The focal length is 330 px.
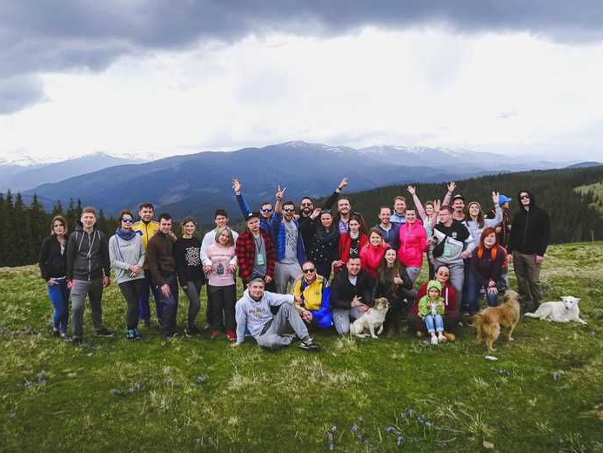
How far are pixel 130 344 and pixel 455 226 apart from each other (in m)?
10.5

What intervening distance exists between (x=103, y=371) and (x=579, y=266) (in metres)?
27.6

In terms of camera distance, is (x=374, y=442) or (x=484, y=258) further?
(x=484, y=258)

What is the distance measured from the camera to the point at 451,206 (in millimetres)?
11018

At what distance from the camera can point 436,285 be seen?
9161 mm

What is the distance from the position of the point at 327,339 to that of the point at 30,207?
216ft

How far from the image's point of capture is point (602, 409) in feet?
19.0

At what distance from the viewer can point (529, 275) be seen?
435 inches

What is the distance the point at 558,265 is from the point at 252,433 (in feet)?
81.9

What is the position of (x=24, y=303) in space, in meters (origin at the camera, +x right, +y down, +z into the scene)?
(-11.16, 3.11, 13.43)

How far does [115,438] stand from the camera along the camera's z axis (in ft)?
18.1

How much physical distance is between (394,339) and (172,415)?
599 centimetres

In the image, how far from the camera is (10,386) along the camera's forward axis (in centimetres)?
693

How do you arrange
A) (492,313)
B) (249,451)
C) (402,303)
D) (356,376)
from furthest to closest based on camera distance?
(402,303) → (492,313) → (356,376) → (249,451)

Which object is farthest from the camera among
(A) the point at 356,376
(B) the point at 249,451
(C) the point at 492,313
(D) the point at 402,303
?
(D) the point at 402,303

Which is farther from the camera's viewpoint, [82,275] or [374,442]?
[82,275]

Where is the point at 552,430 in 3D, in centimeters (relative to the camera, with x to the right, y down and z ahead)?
(407, 332, 538)

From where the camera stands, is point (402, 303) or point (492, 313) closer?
point (492, 313)

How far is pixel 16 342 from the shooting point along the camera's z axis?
9130 mm

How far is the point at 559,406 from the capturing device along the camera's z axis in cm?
597

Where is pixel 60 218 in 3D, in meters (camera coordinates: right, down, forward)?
(-6.90, -0.23, 9.53)

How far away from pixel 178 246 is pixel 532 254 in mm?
11282

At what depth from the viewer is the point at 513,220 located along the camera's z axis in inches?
443
